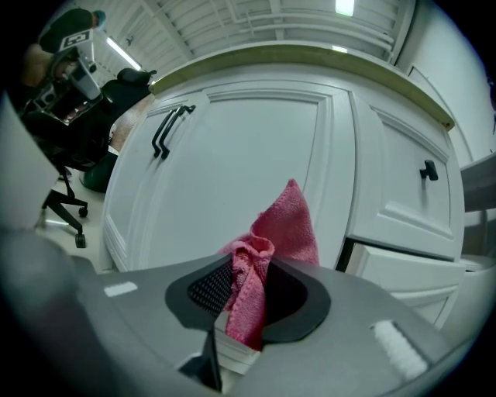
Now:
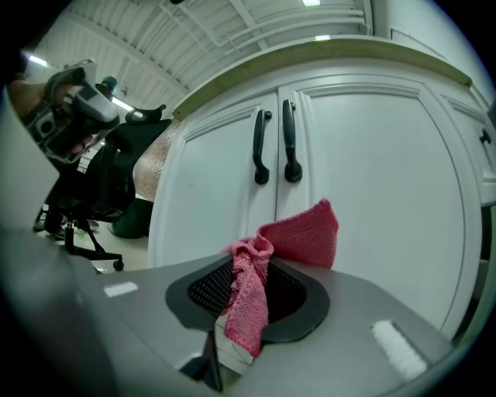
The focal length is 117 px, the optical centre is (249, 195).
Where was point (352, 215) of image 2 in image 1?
[176, 182]
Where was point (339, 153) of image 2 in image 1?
[191, 145]
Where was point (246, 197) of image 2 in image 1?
[149, 163]
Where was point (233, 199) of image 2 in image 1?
[146, 164]
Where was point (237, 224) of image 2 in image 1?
[142, 178]
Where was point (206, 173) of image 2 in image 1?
[144, 145]
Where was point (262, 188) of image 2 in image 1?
[155, 160]
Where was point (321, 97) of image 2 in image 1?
[215, 102]
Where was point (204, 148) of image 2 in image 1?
[151, 126]
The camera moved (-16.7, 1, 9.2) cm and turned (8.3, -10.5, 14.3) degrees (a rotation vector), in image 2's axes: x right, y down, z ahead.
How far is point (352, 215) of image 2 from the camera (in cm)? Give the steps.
Same point in image 1: (176, 182)
Lens distortion: too large to triangulate
Depth by eye ≈ 8.3 cm
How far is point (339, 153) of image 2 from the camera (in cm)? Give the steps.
Same point in image 1: (191, 145)
Lens distortion: too large to triangulate
Depth by eye ≈ 9.9 cm
